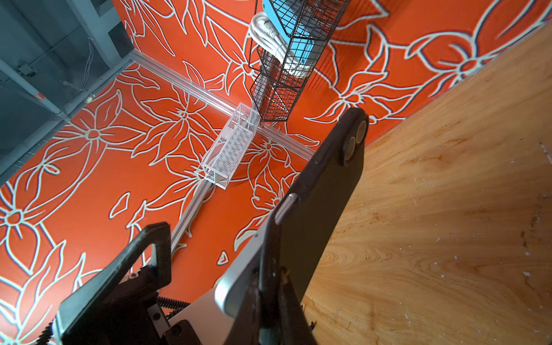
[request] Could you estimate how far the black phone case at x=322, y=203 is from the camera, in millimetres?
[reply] Roughly 123 millimetres from the viewpoint.
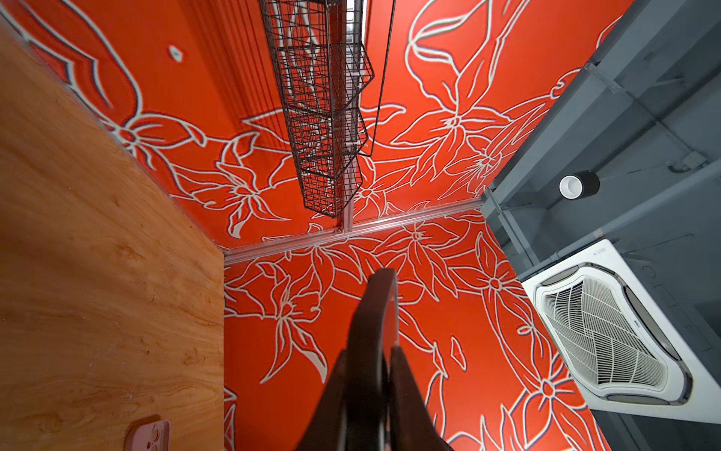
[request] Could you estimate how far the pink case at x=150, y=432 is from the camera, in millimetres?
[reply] Roughly 353 millimetres from the viewpoint.
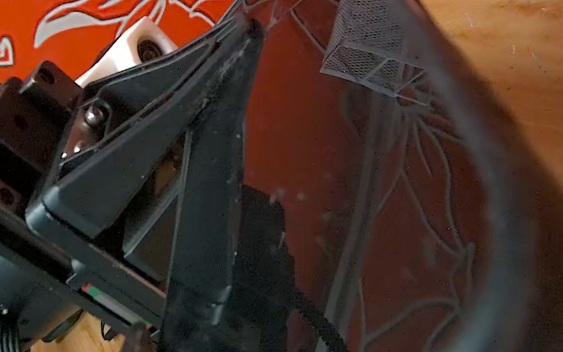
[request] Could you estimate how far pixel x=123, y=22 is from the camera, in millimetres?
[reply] Roughly 620 millimetres from the viewpoint.
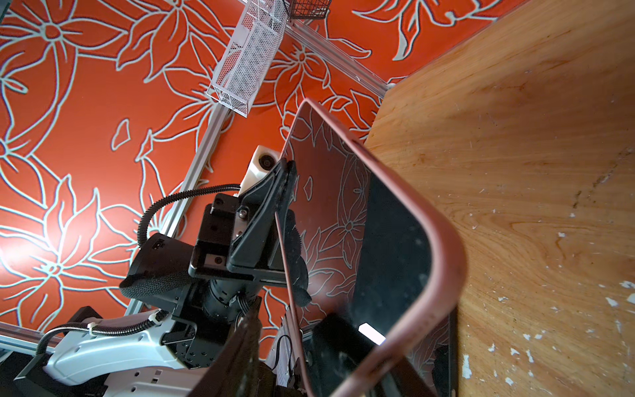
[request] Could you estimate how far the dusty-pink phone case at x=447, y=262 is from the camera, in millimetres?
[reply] Roughly 47 millimetres from the viewpoint.
